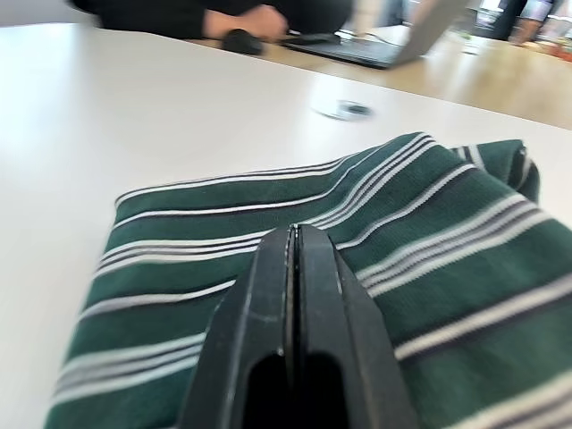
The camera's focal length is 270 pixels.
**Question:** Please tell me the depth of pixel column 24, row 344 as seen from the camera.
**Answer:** 3.5 inches

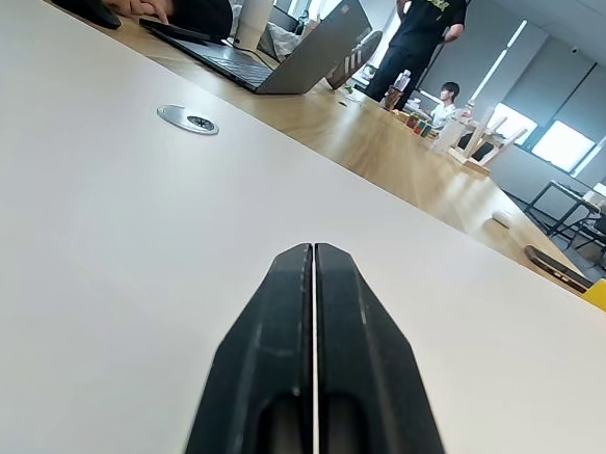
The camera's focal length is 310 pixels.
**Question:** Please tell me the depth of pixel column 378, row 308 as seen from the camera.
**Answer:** 2.7 inches

